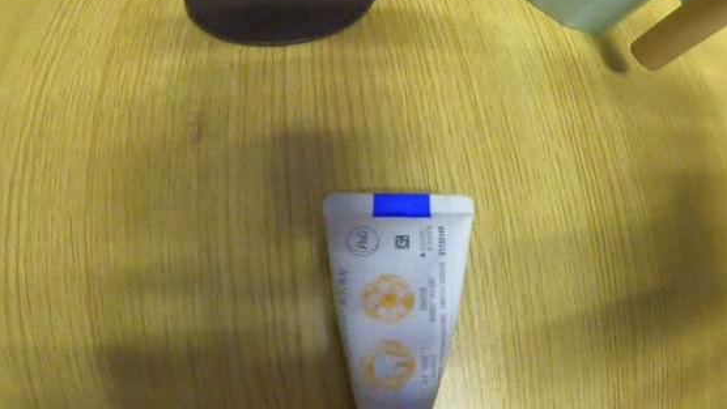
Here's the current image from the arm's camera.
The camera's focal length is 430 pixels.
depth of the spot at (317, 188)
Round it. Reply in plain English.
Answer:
It's 6 inches away.
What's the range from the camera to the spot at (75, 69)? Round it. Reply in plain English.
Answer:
It's 6 inches away.
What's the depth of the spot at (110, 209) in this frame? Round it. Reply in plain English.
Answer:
5 inches.
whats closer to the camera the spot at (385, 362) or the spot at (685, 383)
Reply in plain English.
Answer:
The spot at (385, 362) is closest.
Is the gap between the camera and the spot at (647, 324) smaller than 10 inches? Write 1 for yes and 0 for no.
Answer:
1
